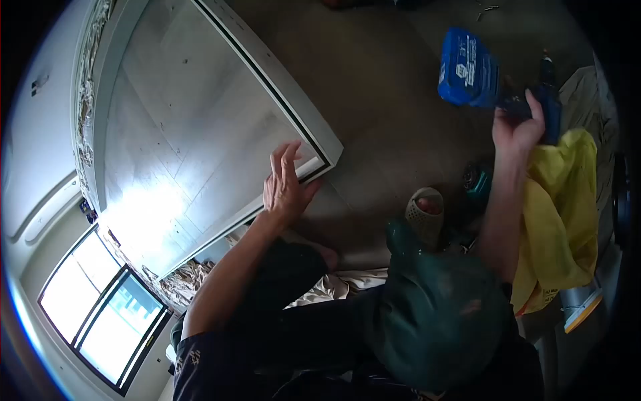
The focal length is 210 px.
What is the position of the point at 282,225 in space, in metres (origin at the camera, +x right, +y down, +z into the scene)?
(-0.059, 0.047, 0.360)

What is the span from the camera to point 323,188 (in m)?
0.492

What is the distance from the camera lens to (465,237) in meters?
0.413

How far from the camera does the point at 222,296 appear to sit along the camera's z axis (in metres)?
0.269

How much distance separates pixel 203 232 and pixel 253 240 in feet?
1.804

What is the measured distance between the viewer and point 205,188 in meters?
0.611

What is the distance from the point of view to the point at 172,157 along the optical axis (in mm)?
571

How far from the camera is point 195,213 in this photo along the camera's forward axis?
2.304 ft

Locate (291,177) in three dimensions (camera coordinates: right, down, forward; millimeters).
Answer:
(-41, -35, 341)

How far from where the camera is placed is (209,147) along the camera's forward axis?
51.1 centimetres

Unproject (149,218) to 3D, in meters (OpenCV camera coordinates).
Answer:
(-0.987, 0.117, 0.919)

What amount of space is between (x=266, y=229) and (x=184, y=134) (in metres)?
0.430

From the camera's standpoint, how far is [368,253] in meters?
0.571

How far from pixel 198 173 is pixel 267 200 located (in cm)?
36.9

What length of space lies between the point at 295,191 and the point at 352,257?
1.059 feet

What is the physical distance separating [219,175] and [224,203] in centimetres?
10.6

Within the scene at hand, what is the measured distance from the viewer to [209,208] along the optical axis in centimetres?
65.8

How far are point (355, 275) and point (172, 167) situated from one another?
2.390 feet

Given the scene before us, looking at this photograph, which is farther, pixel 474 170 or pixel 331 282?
pixel 331 282
